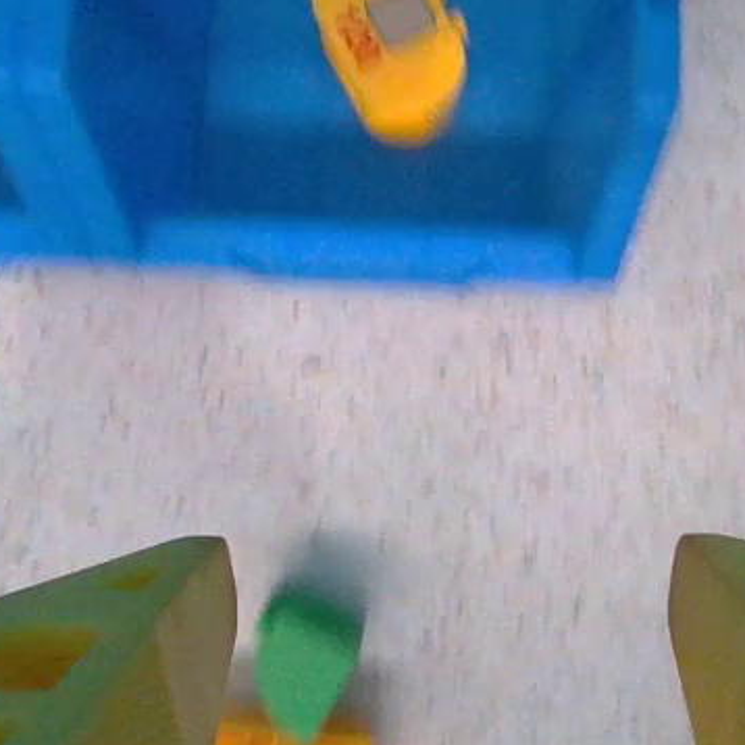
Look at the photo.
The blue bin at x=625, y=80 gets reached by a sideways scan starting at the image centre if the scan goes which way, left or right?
right
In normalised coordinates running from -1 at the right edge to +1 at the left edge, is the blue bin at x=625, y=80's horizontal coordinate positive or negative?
negative
